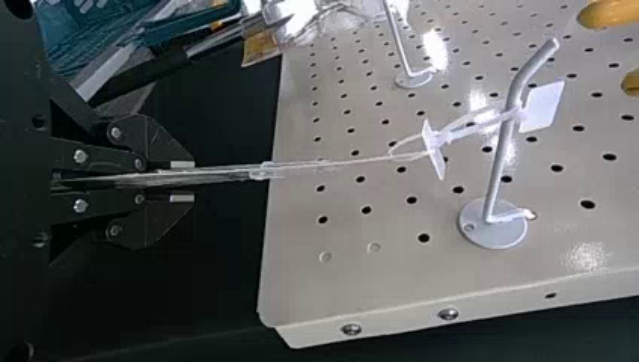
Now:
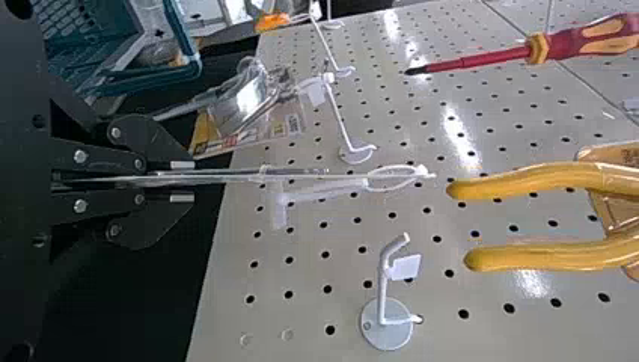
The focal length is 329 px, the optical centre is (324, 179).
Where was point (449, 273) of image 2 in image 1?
[557, 168]
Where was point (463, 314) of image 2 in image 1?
[587, 204]
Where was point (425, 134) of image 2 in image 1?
[491, 52]
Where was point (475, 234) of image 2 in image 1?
[579, 128]
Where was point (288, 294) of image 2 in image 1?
[366, 210]
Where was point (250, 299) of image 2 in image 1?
[323, 219]
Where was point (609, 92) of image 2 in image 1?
out of view
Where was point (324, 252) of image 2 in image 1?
[400, 167]
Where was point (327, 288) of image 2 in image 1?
[411, 199]
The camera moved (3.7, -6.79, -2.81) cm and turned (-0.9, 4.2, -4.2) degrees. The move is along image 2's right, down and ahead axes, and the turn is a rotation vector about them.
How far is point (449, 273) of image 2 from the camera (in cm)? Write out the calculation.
In image 1: (557, 168)
Lens distortion: small
Corrected for the turn = (557, 168) rotated by (0.9, -4.2, 4.2) degrees = (523, 179)
Shift in y = 179 - 273 = -94 px
Pixels from centre = 179 - 179 = 0 px
Depth = (focal length * move down - pixels from centre * move ahead) / shift = (329 * (-6.79) - 0 * (-2.81)) / (-94) = (-2233.91 - 0) / (-94) = -2233.91 / (-94) = 23.8 cm
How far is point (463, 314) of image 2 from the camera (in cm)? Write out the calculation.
In image 1: (587, 204)
Lens distortion: small
Corrected for the turn = (587, 204) rotated by (0.9, -4.2, 4.2) degrees = (547, 215)
Shift in y = 215 - 314 = -99 px
Pixels from centre = 215 - 179 = 36 px
Depth = (focal length * move down - pixels from centre * move ahead) / shift = (329 * (-6.79) - 36 * (-2.81)) / (-99) = (-2233.91 - (-101.16)) / (-99) = -2132.75 / (-99) = 21.5 cm
